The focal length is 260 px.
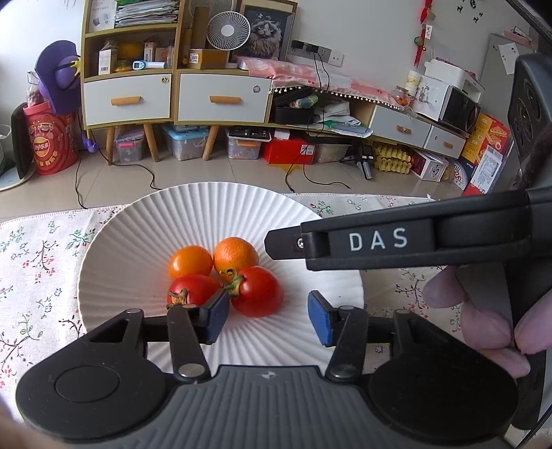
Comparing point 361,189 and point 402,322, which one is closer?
point 402,322

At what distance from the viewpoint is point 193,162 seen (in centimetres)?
102.9

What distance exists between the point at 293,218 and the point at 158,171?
0.879 metres

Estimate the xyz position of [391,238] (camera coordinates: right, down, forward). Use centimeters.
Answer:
(3.7, 0.1, 7.2)

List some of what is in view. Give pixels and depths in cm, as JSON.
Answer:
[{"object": "white ribbed round plate", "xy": [114, 276], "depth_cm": 16.0}]

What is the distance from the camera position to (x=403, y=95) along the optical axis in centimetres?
120.0

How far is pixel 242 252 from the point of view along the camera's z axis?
0.624 feet

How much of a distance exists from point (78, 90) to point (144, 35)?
353 mm

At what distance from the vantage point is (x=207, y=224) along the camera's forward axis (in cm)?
23.1

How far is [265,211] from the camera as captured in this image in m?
0.241

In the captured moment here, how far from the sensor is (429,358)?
0.055m

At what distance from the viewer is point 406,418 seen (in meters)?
0.037

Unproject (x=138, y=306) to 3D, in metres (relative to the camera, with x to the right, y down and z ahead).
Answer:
(-0.089, 0.049, 0.157)

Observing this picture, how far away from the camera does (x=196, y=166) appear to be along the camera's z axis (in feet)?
3.329

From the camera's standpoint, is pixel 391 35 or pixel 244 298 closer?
pixel 244 298

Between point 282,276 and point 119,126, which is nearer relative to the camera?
point 282,276

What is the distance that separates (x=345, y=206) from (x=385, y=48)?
1389mm

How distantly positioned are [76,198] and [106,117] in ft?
1.063
